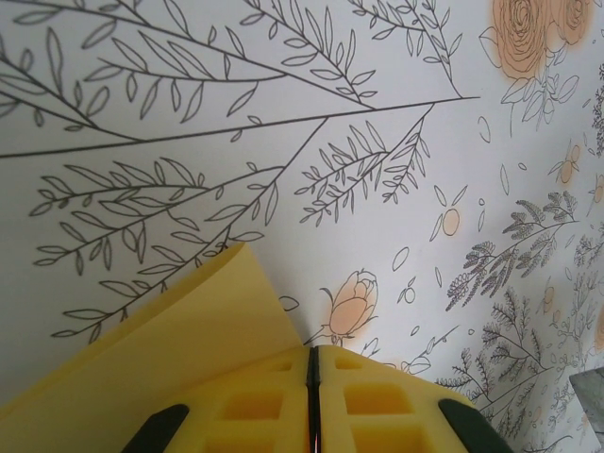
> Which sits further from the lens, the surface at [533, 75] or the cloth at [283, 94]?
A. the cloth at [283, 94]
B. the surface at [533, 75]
B. the surface at [533, 75]
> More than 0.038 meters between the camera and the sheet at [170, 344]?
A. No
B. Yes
B. Yes
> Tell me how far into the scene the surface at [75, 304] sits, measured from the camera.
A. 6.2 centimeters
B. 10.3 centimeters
A. 6.2 centimeters
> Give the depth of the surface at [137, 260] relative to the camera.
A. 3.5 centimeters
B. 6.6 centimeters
B. 6.6 centimeters
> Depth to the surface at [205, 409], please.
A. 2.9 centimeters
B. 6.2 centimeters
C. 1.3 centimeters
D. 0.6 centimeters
B. 6.2 centimeters
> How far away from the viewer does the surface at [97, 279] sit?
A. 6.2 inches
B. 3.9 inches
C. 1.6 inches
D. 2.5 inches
D. 2.5 inches
